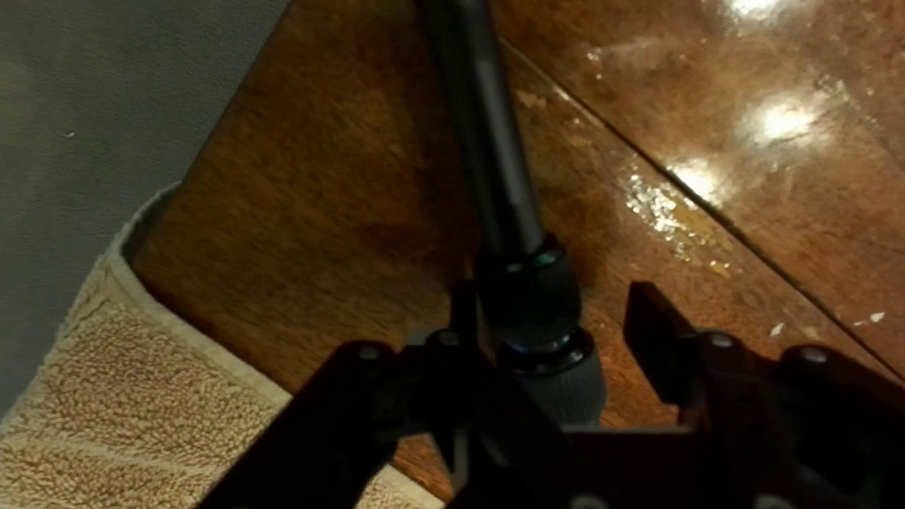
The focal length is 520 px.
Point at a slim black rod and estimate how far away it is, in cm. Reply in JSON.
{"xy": [450, 43], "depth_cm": 13.6}
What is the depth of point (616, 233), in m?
0.176
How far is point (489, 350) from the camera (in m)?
0.168
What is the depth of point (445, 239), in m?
0.171
